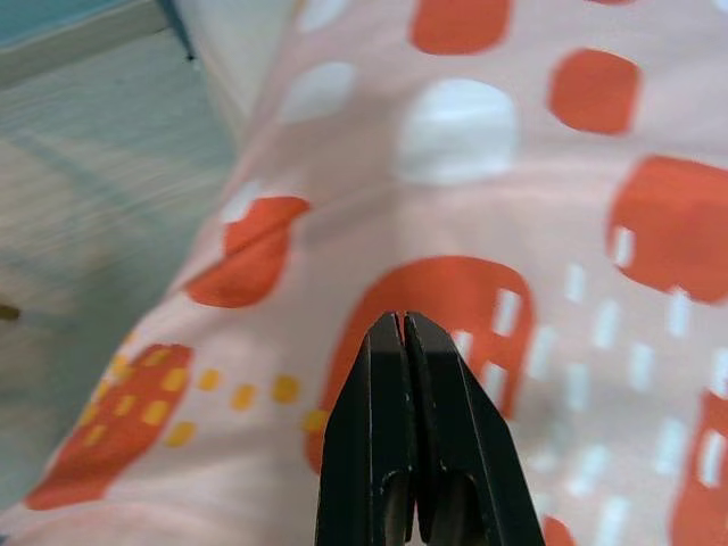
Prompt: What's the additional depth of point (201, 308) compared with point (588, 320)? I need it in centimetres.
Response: ~3 centimetres.

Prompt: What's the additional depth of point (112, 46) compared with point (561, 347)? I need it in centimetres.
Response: ~73 centimetres.

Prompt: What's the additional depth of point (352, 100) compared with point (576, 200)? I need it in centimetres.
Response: ~4 centimetres.

